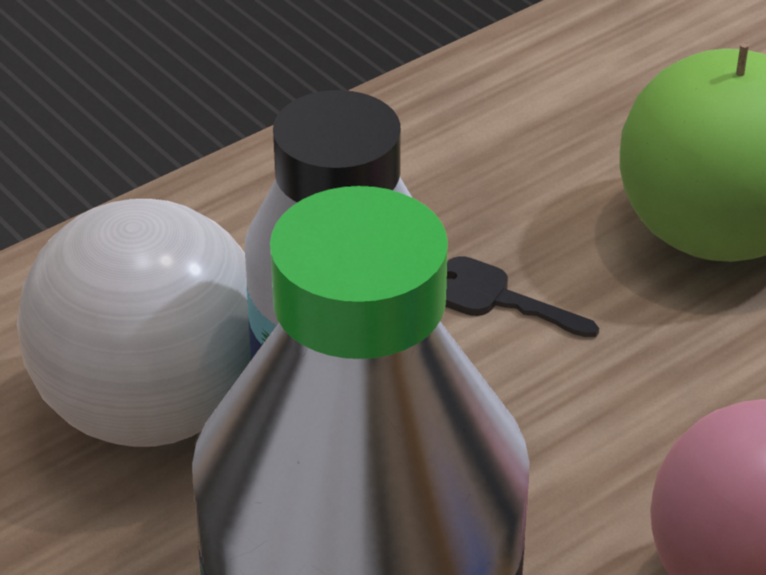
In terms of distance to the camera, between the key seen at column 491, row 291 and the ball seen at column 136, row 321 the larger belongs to the key.
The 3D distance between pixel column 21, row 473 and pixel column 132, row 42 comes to 178.5 centimetres.
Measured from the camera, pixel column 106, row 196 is 206.9 centimetres away.
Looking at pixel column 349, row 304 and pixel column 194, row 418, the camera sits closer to pixel column 349, row 304.
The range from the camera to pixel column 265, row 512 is 34.7 centimetres.
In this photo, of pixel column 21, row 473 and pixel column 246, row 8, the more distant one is pixel column 246, row 8.
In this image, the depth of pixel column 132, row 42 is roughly 227.9 centimetres.
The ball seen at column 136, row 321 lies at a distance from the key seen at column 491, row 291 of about 13.0 centimetres.
